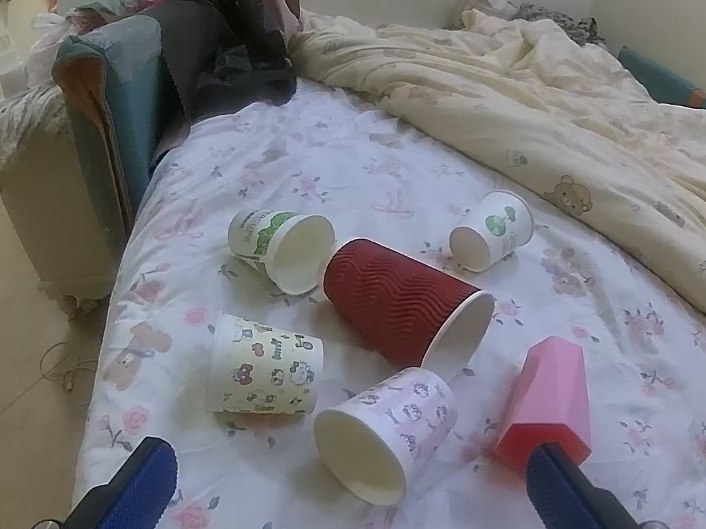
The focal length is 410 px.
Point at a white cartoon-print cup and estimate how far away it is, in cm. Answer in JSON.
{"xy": [388, 431], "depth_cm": 21.4}
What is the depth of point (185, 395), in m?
0.275
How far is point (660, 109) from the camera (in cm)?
67.1
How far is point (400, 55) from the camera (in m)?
0.676
